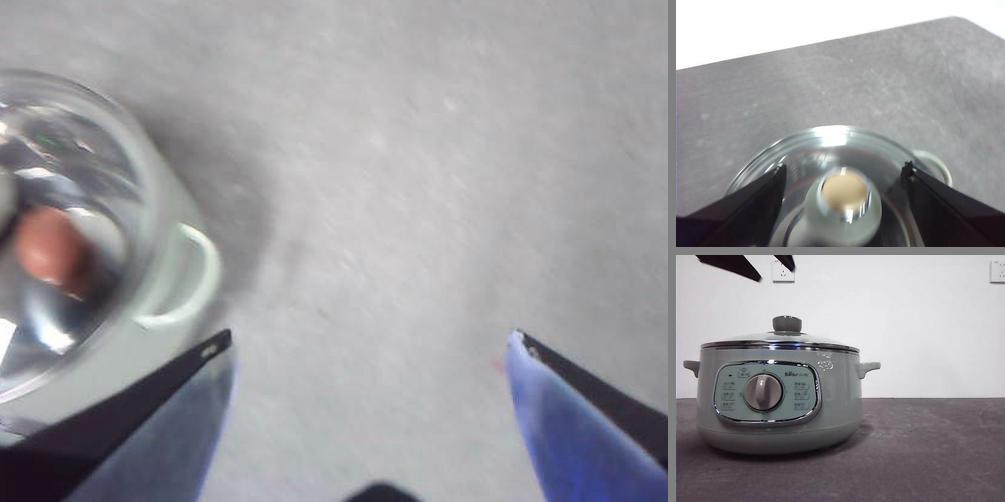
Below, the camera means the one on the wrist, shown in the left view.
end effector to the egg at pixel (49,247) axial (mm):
256
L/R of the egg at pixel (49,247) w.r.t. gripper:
left
